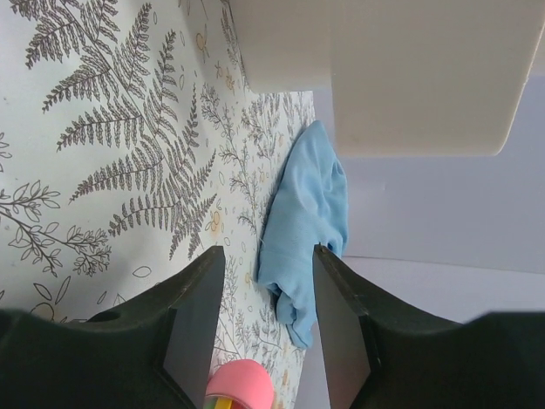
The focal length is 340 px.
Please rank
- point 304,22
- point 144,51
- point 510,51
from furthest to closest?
point 304,22, point 144,51, point 510,51

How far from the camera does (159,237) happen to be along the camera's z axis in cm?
16.6

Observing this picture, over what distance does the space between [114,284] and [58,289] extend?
0.03 m

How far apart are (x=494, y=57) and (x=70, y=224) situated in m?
0.17

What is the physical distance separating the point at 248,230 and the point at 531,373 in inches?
9.98

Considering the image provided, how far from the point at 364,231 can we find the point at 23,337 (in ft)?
2.26

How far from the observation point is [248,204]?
27.8 centimetres

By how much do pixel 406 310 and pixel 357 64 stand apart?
108mm

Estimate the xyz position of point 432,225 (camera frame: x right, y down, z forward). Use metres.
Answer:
(0.300, 0.039, 0.638)

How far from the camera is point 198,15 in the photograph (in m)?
0.19

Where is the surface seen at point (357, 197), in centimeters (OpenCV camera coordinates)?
(16.1, -1.3, 64.7)

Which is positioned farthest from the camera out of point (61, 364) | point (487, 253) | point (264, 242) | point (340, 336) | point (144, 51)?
point (487, 253)

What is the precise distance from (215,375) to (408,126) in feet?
0.58

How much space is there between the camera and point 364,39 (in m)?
0.14

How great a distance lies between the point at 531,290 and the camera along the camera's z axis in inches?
23.86

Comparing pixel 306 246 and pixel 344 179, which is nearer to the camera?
pixel 306 246

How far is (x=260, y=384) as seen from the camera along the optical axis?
0.21 m

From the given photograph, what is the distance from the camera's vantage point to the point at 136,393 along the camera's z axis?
0.06m

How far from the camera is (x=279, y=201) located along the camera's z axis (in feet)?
1.06

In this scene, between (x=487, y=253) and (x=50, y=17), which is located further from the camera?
(x=487, y=253)

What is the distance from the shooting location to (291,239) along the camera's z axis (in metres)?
0.30

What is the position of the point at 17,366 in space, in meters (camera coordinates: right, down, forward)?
(-0.026, 0.017, 0.034)

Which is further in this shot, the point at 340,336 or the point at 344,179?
the point at 344,179
